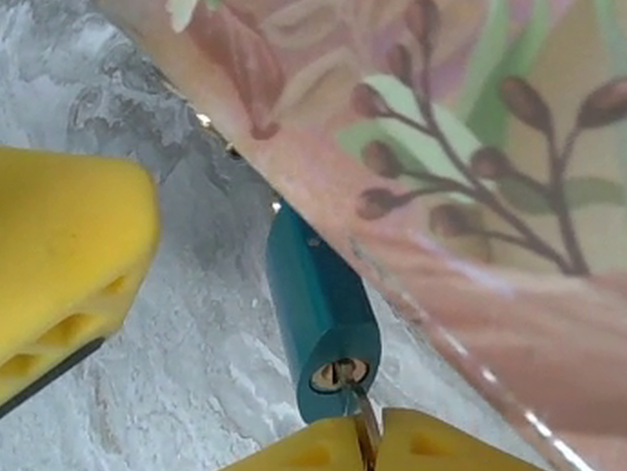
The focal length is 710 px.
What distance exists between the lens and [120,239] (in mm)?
120

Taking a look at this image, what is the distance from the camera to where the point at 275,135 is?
7.4 cm

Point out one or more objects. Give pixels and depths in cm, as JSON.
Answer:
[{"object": "key", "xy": [366, 424], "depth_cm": 8.9}, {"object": "padlock", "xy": [318, 315], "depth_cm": 9.1}]

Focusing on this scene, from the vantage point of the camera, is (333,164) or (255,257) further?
(255,257)

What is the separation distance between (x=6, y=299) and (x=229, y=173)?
108mm

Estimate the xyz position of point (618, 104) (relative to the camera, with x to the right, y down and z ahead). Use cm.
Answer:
(2.0, -0.9, 4.5)

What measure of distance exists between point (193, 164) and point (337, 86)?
179mm

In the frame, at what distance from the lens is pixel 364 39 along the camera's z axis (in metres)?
0.07

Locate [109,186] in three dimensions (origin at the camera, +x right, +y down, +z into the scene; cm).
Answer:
(-3.4, -0.9, 12.3)

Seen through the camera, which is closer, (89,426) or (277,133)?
(277,133)

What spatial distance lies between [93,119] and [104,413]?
12.8cm

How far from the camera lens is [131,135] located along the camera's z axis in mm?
277

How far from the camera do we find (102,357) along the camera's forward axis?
254mm

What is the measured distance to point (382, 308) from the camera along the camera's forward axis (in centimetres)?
16.8

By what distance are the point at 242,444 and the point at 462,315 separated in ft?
0.50

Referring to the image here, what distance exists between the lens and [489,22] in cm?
5.4

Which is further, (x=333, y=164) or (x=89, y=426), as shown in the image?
(x=89, y=426)

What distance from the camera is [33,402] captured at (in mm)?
282
